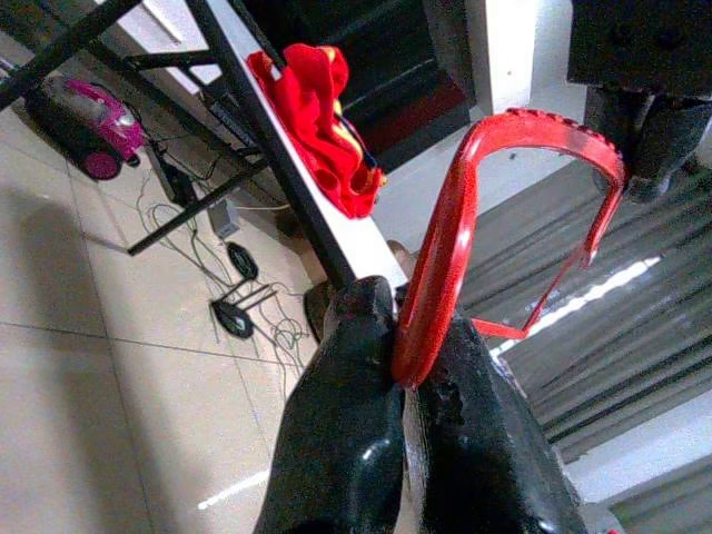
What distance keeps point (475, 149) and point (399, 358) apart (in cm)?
3.7

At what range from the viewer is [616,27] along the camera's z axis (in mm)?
129

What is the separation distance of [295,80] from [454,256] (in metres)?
0.72

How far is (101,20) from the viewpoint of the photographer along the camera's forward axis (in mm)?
773

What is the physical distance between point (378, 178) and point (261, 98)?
26.5 centimetres

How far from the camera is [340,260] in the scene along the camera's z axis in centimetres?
55.4

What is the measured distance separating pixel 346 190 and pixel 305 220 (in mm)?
223

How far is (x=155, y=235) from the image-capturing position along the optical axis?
4.748 ft

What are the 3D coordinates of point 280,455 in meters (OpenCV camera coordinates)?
(-0.010, 0.026, 0.060)

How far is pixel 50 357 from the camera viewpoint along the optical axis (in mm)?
971

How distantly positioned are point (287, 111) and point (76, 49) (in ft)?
1.38

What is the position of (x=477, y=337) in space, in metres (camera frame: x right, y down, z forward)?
(0.019, 0.012, 0.071)

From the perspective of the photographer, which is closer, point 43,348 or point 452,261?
point 452,261

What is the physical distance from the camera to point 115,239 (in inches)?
56.34

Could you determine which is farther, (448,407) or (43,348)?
(43,348)

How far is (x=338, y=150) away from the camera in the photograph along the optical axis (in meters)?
0.73

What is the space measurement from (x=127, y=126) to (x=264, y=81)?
0.92 meters

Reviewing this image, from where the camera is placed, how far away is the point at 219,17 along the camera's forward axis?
2.462 feet

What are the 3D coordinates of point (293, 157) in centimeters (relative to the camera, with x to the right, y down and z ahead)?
(-9.0, -14.6, 62.7)

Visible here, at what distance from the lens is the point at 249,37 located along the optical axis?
3.336 ft
